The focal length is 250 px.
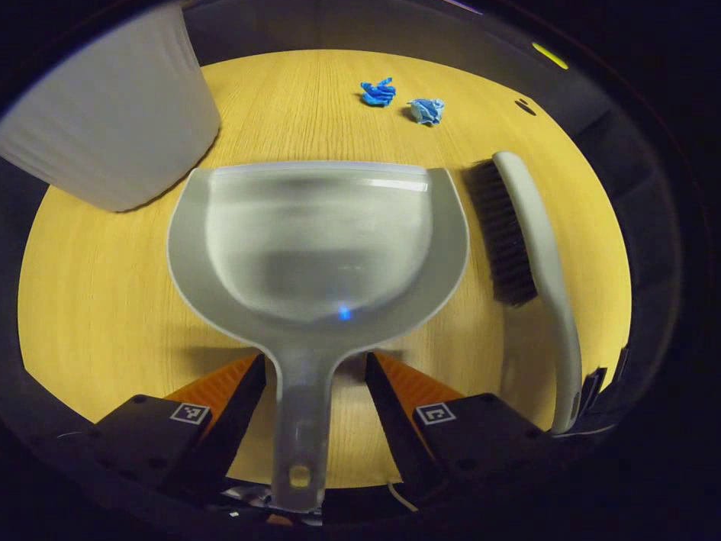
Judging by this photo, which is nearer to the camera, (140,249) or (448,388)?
(448,388)

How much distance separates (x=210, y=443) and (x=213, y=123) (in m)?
0.279

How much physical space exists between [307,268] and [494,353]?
18.1cm

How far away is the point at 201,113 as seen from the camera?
13.9 cm

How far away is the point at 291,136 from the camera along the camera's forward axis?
0.203 metres

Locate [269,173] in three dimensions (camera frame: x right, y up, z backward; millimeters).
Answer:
(-63, 81, -155)

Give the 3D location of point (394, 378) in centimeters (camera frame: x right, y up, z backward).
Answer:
(1.9, -6.1, -11.1)

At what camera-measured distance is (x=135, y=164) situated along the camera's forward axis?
10.9cm

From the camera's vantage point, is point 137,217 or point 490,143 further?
point 490,143

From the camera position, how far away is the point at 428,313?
13.9cm

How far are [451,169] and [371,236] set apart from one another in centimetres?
13.0

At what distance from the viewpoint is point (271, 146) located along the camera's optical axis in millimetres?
197

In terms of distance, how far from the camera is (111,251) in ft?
0.497

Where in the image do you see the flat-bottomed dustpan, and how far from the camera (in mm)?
(317,239), 170 mm

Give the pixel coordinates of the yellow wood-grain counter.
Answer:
(99, 301)

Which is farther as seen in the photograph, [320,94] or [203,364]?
[320,94]

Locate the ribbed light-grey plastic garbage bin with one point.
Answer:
(123, 123)

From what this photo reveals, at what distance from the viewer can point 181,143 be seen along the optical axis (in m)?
0.137

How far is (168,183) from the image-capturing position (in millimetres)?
161

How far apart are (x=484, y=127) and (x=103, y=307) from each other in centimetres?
52.1
